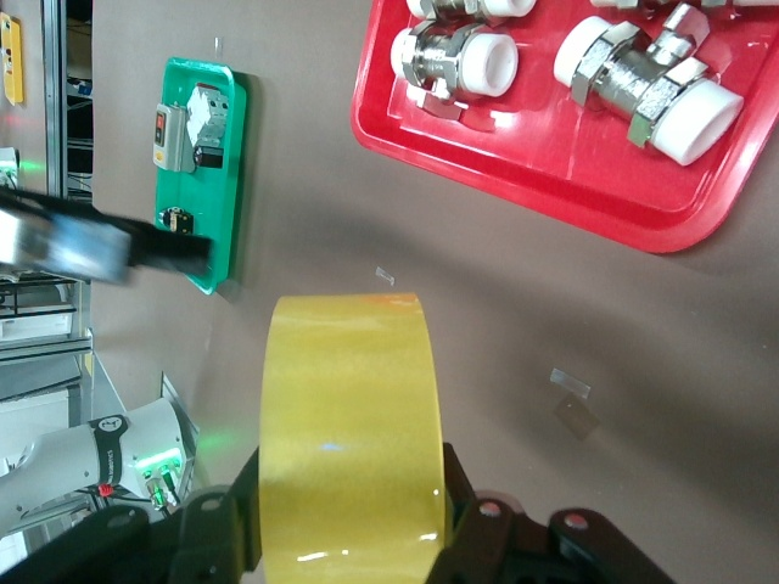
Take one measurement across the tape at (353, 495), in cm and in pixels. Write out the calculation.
Actual size ≈ 4.9 cm
Opposite edges: (260, 443), (440, 438)
Size in the image = √((440 - 260)² + (443 - 438)²) = 180 px
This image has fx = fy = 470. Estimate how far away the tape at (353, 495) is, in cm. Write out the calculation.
Depth = focal length × actual size / size in the image = 470 × 4.9 / 180 = 12.8 cm
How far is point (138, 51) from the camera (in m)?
0.944
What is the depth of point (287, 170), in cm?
59.6
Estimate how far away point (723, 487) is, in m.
0.286
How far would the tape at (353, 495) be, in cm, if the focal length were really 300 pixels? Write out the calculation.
Depth = focal length × actual size / size in the image = 300 × 4.9 / 180 = 8.2 cm
